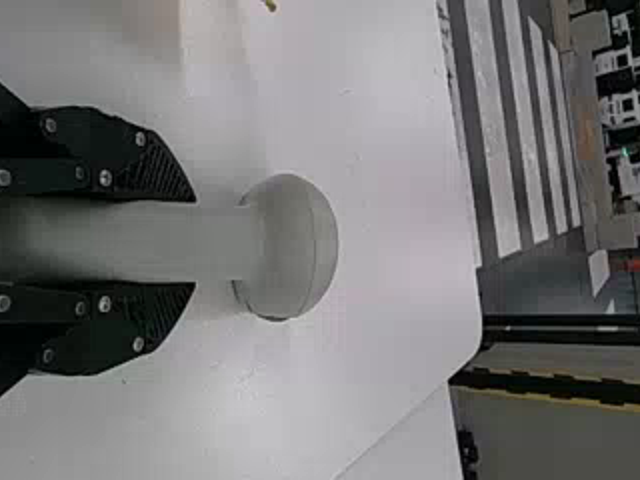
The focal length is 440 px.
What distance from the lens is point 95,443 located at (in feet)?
0.595

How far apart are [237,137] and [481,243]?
8.603ft

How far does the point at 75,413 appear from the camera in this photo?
17.7cm

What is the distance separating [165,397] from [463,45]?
3048 mm

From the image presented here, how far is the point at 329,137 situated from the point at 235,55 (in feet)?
0.301

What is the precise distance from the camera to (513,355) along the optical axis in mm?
2279

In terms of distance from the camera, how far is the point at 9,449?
0.159m

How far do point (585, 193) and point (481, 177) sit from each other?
3.896m

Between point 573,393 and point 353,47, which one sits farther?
point 573,393

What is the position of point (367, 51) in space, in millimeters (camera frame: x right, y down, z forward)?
(40, -163, 372)

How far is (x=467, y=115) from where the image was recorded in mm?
2684

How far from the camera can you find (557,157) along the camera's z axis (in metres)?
4.702

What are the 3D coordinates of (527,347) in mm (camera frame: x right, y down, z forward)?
(1149, 594, 2381)

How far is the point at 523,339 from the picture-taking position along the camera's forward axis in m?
1.976

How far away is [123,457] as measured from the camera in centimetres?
18.9

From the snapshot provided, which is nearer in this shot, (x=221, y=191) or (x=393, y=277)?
(x=221, y=191)

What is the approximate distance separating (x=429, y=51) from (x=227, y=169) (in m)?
0.330

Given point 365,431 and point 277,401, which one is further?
point 365,431

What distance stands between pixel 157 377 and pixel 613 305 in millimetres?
8634

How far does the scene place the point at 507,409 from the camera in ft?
6.811

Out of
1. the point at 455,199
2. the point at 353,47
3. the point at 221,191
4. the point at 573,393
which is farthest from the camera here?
the point at 573,393

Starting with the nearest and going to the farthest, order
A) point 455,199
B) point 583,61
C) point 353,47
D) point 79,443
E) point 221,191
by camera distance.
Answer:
point 79,443 < point 221,191 < point 353,47 < point 455,199 < point 583,61

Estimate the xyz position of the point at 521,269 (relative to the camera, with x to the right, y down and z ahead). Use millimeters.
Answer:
(1525, 220, 3258)
